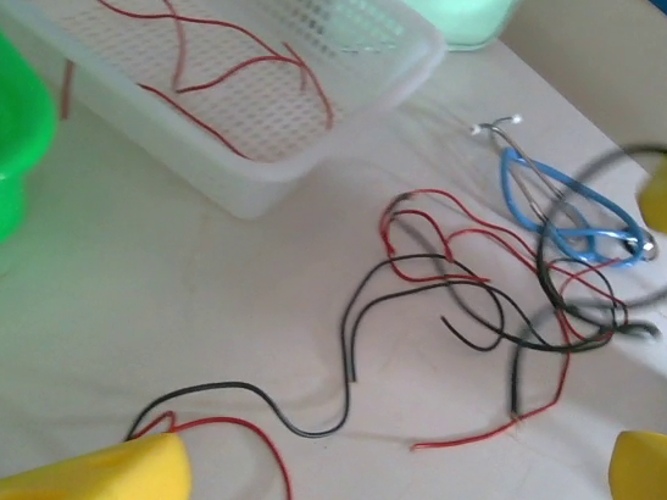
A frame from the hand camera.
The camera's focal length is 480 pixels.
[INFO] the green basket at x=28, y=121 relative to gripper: left 20.1 cm; up 3.8 cm; forward 20.1 cm
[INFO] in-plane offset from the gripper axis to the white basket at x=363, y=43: left 3.1 cm; up 7.8 cm
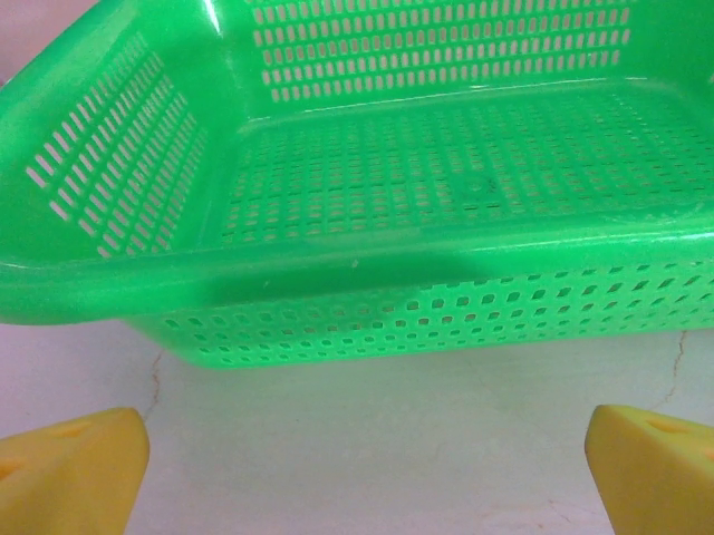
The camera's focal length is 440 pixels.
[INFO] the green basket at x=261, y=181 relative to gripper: left 5.9 cm; up 0.6 cm; forward 18.4 cm
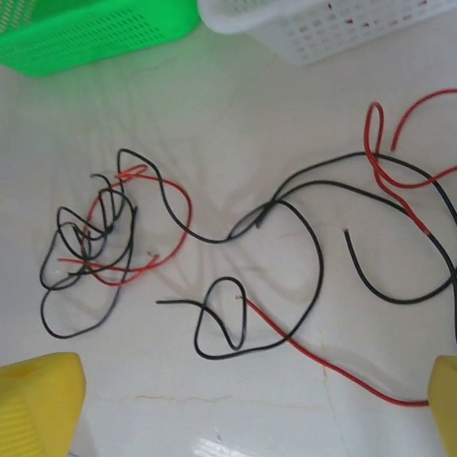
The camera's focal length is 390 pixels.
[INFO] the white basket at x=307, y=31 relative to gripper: right 3.8 cm; up 8.0 cm; forward 25.8 cm
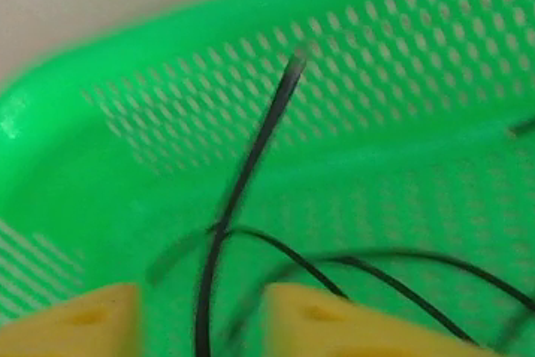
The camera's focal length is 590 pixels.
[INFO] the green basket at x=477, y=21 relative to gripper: right 10.6 cm; up 0.1 cm; forward 14.6 cm
